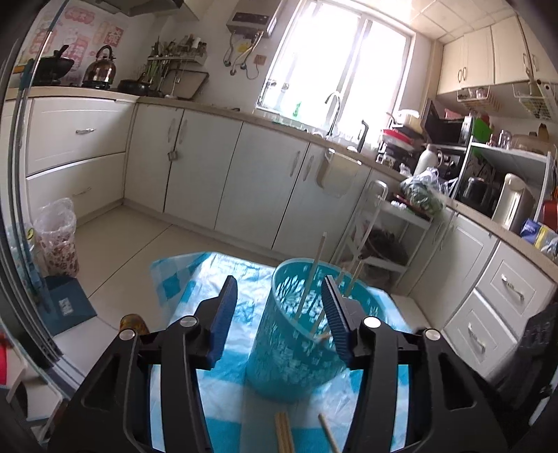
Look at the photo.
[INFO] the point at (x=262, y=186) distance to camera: 1.2 m.
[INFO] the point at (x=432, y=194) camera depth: 0.9 m.
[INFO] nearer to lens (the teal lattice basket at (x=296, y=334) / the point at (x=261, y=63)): The teal lattice basket at (x=296, y=334).
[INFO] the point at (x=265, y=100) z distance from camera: 1.6 m.
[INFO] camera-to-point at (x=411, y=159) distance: 1.3 m.
